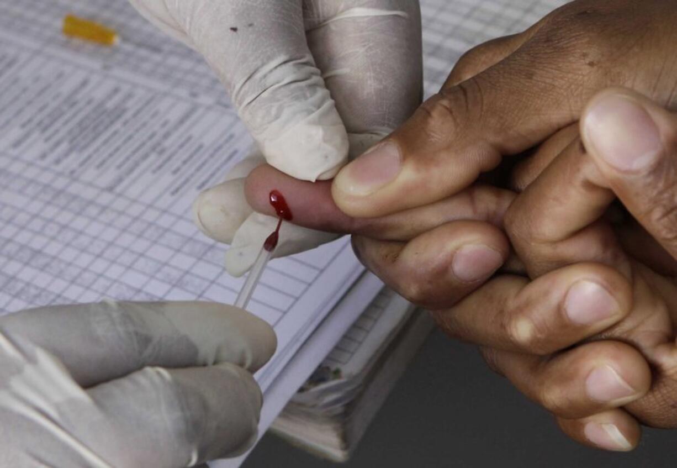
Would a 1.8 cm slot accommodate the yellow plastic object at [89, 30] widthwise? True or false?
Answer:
true
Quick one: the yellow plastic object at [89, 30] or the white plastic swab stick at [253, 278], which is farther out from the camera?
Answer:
the yellow plastic object
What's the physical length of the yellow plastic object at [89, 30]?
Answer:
about 21 mm
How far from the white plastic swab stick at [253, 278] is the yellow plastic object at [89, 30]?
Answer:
about 181 mm
